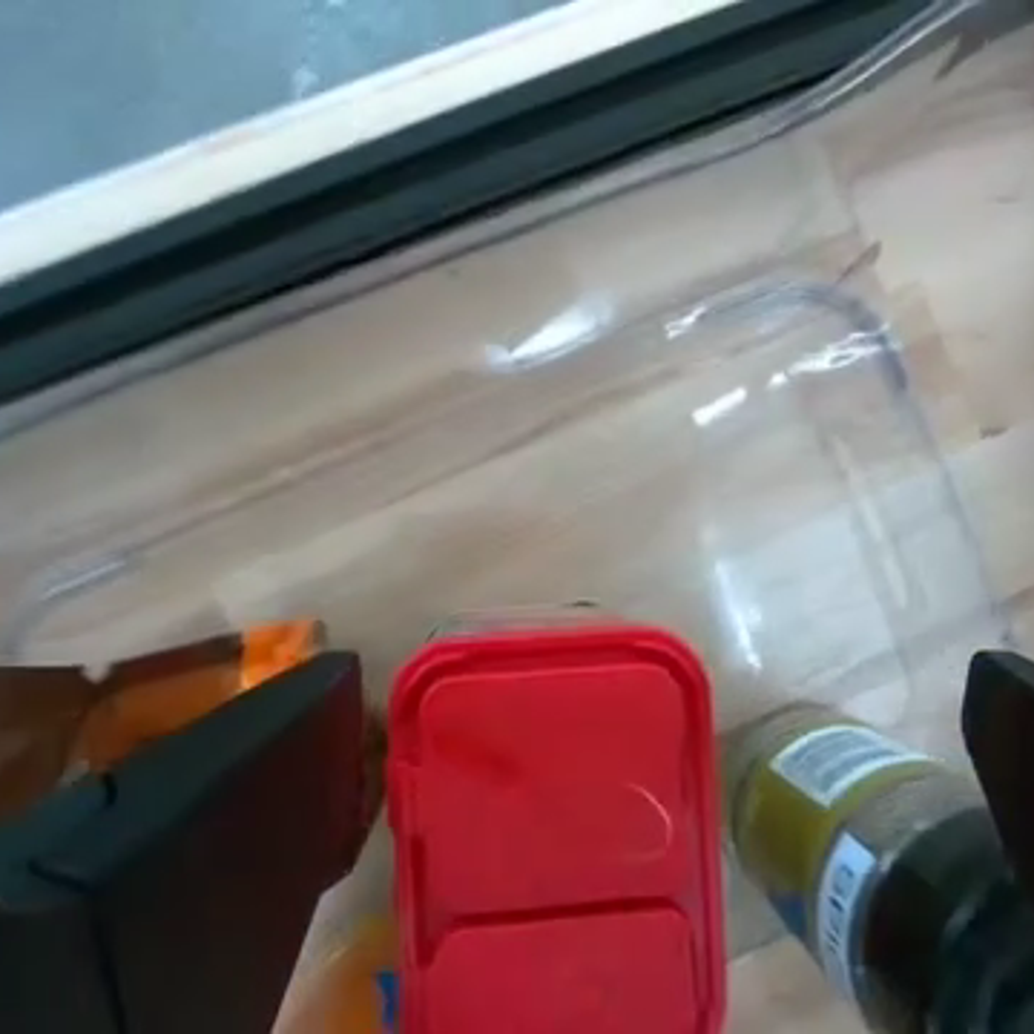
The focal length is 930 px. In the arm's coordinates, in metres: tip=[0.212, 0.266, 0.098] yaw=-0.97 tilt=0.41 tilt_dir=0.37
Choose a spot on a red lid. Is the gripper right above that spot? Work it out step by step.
Red lid: at (555, 759)
Where the gripper would land: (639, 667)
Offset right in the image ≈ -0.012 m
Offset up in the image ≈ -0.012 m
Image right, in the arm's axes = (cos(yaw), sin(yaw)) = (cos(-0.97), sin(-0.97)) = (0.565, -0.825)
Image up, in the arm's axes = (-sin(yaw), cos(yaw)) = (0.825, 0.565)
Move = offset right × image right + offset up × image up = -0.012 × (0.565, -0.825) + (-0.012) × (0.825, 0.565) = (-0.017, 0.003) m
New position = tip + move = (0.212, 0.266) + (-0.017, 0.003) = (0.195, 0.269) m
Length of the move = √((-0.017)² + 0.003²) = 0.017 m
Lined up (within 0.02 m)? 0.017 < 0.02, so yes
